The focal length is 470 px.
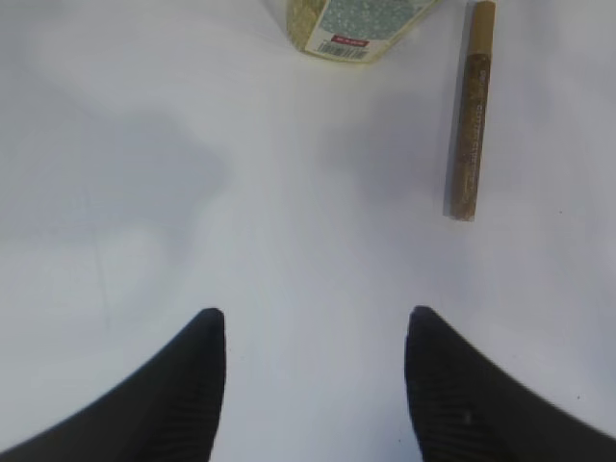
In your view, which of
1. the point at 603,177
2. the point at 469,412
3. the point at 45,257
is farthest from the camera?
the point at 603,177

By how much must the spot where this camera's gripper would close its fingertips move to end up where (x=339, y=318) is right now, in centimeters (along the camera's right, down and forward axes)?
(1.6, 2.8, 15.5)

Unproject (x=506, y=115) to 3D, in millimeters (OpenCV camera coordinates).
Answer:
(122, -62, 293)

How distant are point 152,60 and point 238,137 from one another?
0.194 feet

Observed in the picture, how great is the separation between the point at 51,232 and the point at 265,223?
4.31 inches

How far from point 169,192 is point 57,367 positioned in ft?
0.349

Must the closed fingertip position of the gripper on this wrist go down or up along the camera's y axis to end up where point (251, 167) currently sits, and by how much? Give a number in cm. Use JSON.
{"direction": "up", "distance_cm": 5.8}

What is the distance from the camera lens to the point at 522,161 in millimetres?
296

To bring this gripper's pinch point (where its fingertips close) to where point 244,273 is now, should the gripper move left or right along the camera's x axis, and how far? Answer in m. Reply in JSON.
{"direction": "left", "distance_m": 0.038}

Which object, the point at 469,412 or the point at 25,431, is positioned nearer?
the point at 469,412

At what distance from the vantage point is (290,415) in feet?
0.892

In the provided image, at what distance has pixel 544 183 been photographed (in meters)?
0.300

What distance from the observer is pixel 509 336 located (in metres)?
0.298

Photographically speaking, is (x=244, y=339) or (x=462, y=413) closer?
(x=462, y=413)

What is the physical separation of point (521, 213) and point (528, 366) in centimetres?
9.7

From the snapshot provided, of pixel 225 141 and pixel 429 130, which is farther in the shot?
pixel 429 130

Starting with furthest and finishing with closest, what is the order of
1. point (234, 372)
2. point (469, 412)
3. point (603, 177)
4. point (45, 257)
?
point (603, 177) → point (234, 372) → point (45, 257) → point (469, 412)

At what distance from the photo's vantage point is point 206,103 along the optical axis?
0.258 meters

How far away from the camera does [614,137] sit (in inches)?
12.13

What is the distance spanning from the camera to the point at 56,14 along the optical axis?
24.3 centimetres

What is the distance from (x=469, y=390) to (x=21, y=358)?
0.794ft

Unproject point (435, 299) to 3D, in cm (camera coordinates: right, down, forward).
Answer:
(7.7, 5.1, 28.8)

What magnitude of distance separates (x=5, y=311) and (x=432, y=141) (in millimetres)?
250

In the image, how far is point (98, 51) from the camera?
9.73 inches

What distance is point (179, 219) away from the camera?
25.7 cm

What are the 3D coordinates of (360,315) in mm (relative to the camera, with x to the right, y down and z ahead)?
(31, 59, 279)

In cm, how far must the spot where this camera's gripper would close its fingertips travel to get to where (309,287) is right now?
15.2
